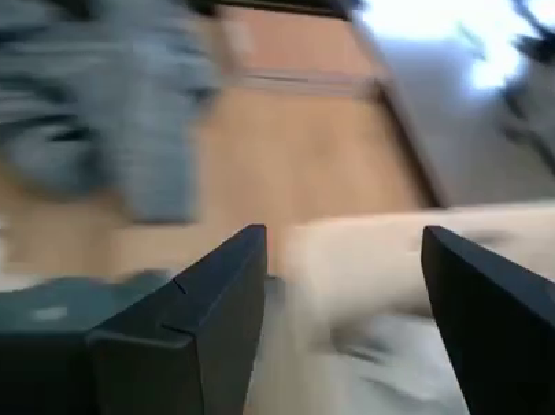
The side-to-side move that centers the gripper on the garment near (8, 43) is 0.280 m to the left.
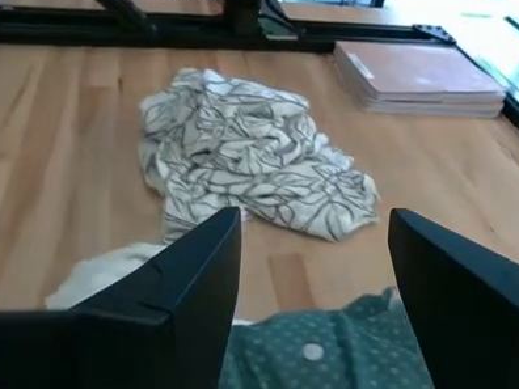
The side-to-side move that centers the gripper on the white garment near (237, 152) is 0.052 m to the left.
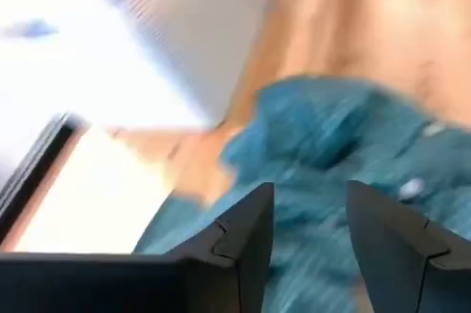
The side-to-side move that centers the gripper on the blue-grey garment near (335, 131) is 0.038 m to the right.
